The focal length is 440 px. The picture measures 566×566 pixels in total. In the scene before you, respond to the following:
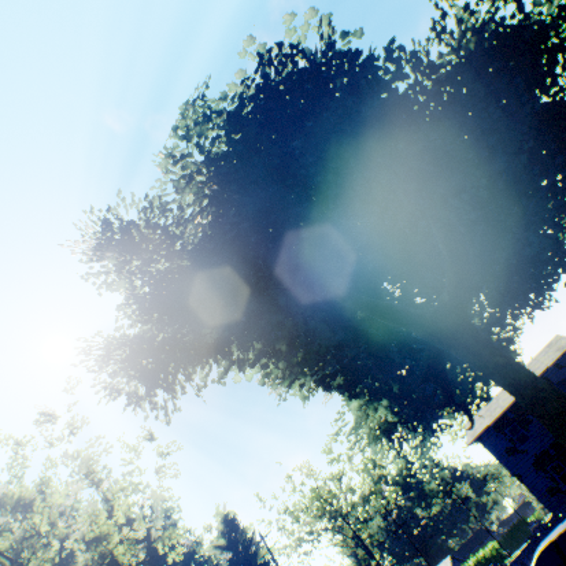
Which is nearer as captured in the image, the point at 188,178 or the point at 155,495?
the point at 188,178

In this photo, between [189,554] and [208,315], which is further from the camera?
[189,554]

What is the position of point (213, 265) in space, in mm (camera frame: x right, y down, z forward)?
(-3478, -907, 21388)

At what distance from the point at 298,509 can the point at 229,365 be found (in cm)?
5595

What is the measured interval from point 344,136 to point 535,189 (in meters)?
13.8

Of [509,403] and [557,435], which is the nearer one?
[557,435]

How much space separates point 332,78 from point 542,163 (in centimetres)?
1176

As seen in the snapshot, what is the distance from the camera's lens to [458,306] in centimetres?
2172

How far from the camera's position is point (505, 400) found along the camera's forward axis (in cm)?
3648

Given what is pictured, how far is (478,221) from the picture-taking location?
21.4 metres

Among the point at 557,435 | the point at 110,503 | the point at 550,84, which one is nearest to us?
the point at 550,84

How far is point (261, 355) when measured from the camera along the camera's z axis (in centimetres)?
2011

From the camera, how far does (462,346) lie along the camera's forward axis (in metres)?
22.4

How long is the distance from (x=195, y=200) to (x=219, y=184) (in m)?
1.48

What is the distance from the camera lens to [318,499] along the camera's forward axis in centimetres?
7025

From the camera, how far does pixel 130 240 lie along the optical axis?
771 inches

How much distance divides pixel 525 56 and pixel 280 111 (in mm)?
11662

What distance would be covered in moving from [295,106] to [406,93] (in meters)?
4.94

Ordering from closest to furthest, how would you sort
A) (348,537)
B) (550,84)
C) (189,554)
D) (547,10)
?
(550,84)
(547,10)
(189,554)
(348,537)

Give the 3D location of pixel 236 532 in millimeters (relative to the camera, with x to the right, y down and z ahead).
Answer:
(-4564, 23879, 41982)

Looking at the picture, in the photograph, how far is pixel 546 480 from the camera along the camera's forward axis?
33.2 meters

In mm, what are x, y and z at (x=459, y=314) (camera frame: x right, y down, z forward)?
(8656, 1522, 22127)

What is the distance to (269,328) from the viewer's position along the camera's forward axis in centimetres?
1981
